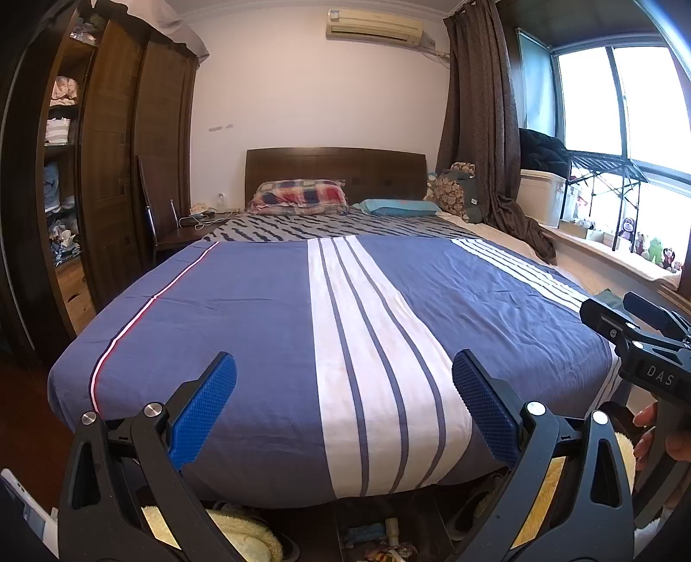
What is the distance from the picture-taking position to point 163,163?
1467 mm

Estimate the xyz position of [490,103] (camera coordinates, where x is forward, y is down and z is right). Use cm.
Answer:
(128.0, -114.9, 95.1)

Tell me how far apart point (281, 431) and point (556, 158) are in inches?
78.08

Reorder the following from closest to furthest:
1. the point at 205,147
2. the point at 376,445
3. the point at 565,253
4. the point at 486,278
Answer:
the point at 376,445, the point at 486,278, the point at 565,253, the point at 205,147

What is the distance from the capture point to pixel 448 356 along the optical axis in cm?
38.1

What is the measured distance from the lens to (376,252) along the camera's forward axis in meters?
0.913

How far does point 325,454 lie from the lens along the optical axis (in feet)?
0.914

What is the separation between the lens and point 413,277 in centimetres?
70.1

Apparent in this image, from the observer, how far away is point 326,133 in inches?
76.07

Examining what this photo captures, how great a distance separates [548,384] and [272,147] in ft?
7.292

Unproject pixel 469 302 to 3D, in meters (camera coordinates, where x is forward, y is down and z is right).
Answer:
(0.548, 0.052, 0.275)

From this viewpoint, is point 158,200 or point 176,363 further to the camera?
point 158,200

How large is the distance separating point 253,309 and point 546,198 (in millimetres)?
1592

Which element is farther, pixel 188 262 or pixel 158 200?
pixel 158 200

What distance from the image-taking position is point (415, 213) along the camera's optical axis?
1.760 metres

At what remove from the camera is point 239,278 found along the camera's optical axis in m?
0.674

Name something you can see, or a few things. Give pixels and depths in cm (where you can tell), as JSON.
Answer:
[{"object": "yellow fluffy slipper", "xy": [242, 534]}, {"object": "blue bedspread", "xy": [242, 311], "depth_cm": 51.2}]

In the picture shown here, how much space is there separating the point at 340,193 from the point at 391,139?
2.623 ft
